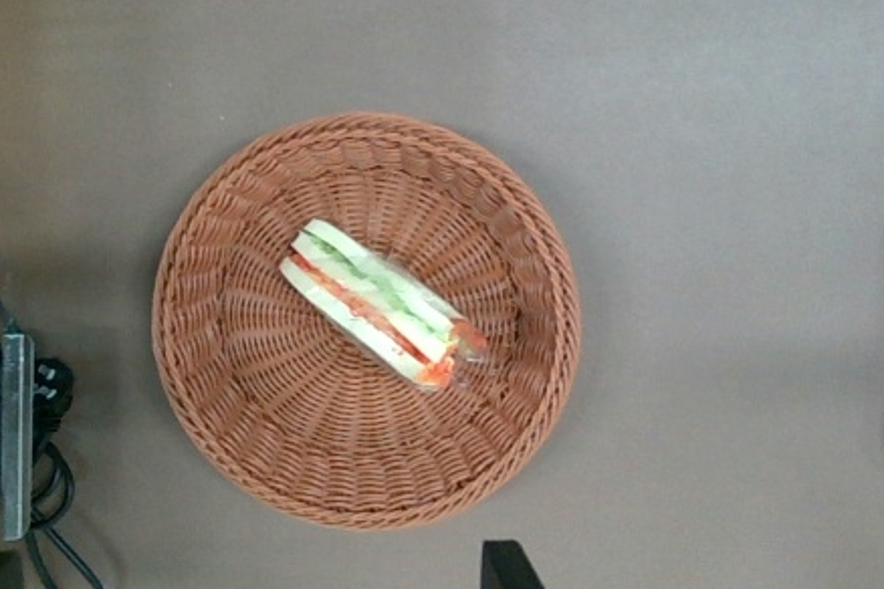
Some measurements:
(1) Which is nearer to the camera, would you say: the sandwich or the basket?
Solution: The sandwich.
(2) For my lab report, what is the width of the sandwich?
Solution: 54 millimetres.
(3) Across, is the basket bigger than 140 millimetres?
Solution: Yes.
